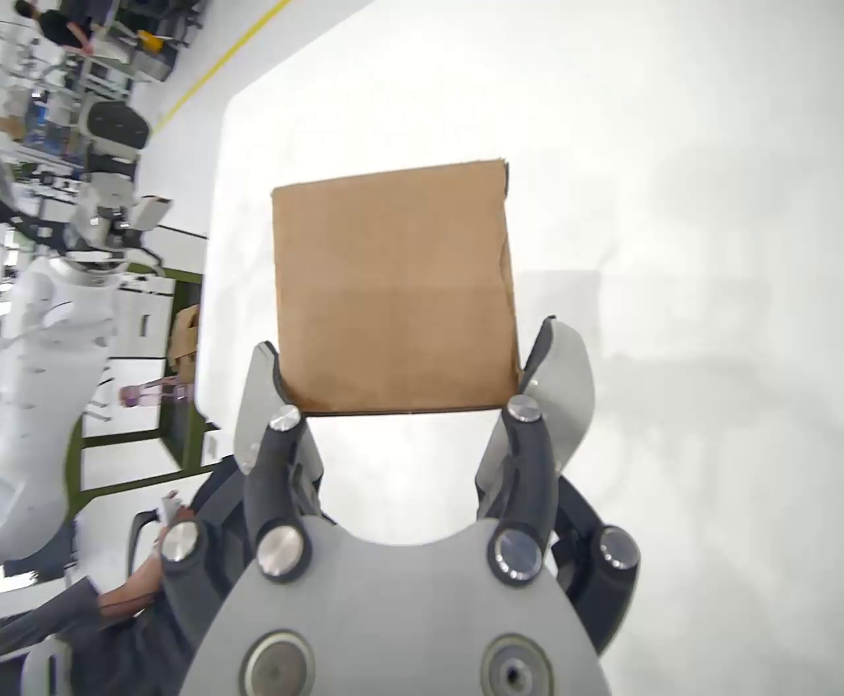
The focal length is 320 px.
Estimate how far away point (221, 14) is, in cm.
215.9
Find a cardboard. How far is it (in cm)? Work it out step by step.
Position in the image: (397, 315)
Opposite edges: (388, 173), (402, 411)
Apparent size = √((402 - 388)² + (411 - 173)²) = 238 px
True size ≈ 8.0 cm
Depth = focal length · true size / apparent size = 320 · 8.0 / 238 = 10.8 cm
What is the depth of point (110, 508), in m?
2.602
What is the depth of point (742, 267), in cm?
15.8
